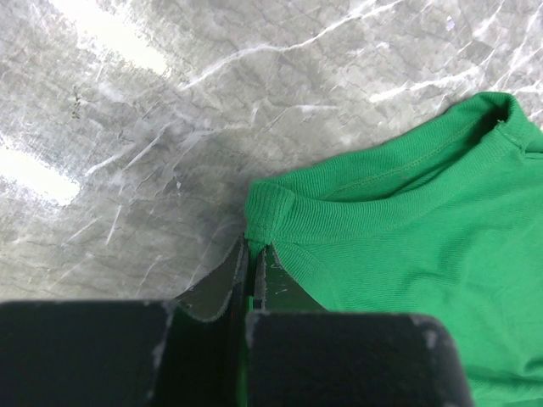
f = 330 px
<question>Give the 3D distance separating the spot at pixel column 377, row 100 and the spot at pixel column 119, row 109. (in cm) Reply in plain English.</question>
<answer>A string stretched from the spot at pixel column 377, row 100 to the spot at pixel column 119, row 109 would measure 13.5 cm.</answer>
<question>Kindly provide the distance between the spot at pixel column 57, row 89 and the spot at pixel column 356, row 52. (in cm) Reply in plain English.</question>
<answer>Between the spot at pixel column 57, row 89 and the spot at pixel column 356, row 52, the distance is 14.1 cm.</answer>
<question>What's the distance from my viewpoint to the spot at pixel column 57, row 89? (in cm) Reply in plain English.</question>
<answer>The depth at the spot at pixel column 57, row 89 is 13.0 cm.</answer>
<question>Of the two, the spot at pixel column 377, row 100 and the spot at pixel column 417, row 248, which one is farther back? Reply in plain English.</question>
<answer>Out of the spot at pixel column 377, row 100 and the spot at pixel column 417, row 248, the one further from the camera is the spot at pixel column 417, row 248.</answer>
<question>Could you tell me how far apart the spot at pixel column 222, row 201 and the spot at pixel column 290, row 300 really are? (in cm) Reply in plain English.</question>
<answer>Straight-line distance, the spot at pixel column 222, row 201 to the spot at pixel column 290, row 300: 9.7 cm.</answer>
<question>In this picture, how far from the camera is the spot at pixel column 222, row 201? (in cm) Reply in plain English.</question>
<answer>The range from the camera to the spot at pixel column 222, row 201 is 17.0 cm.</answer>
